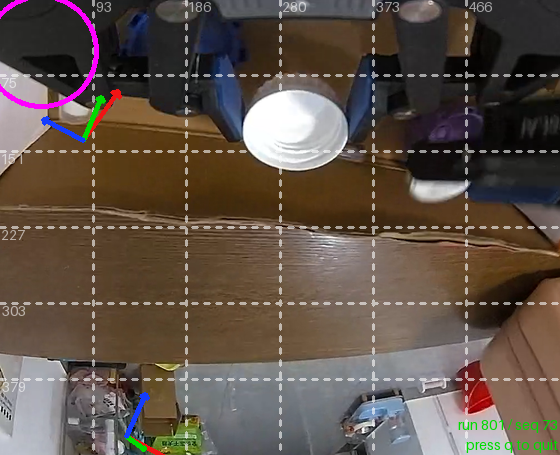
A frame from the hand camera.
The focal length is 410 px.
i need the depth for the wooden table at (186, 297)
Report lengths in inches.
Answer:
12.1
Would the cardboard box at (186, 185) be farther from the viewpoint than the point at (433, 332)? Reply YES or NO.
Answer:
NO.
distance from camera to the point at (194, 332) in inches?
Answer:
13.5
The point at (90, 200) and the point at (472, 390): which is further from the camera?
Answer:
point at (472, 390)
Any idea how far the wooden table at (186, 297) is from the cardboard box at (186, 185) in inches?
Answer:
6.1
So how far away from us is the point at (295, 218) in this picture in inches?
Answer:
7.1
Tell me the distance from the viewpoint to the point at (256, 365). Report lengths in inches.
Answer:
78.2
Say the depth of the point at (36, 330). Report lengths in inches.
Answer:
12.4
